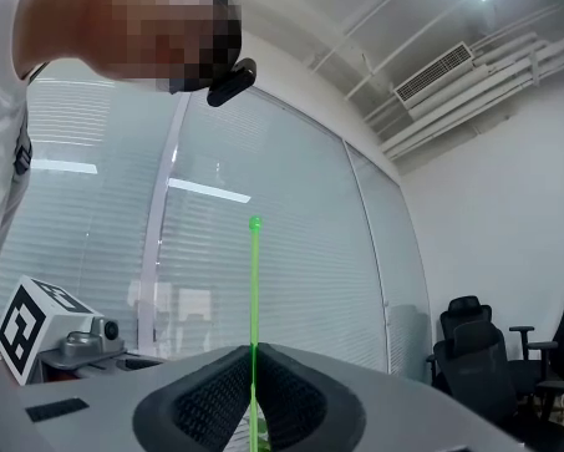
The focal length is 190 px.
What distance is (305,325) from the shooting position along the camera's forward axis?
57.1cm

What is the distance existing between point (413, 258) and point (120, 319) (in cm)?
194.6

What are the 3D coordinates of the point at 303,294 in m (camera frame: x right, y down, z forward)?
(0.075, 0.230, 0.614)

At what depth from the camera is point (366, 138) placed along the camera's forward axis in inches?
70.28

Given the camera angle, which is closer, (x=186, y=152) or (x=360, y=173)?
(x=186, y=152)

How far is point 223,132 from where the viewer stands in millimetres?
680

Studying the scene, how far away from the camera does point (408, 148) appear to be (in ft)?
6.185

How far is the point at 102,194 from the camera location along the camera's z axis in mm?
354

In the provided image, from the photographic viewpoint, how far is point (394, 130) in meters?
2.090

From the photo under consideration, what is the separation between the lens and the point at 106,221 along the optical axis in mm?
341

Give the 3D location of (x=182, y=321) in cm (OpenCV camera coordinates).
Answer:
(-22.9, 21.9, 36.4)

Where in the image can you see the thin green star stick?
(254, 310)

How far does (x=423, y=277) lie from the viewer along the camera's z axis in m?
1.579

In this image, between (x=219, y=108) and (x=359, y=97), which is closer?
(x=219, y=108)

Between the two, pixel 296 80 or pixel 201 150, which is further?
pixel 296 80

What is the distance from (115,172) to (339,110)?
1.840 metres

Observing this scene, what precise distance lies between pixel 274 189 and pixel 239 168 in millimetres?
151

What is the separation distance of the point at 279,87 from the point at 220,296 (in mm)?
1300
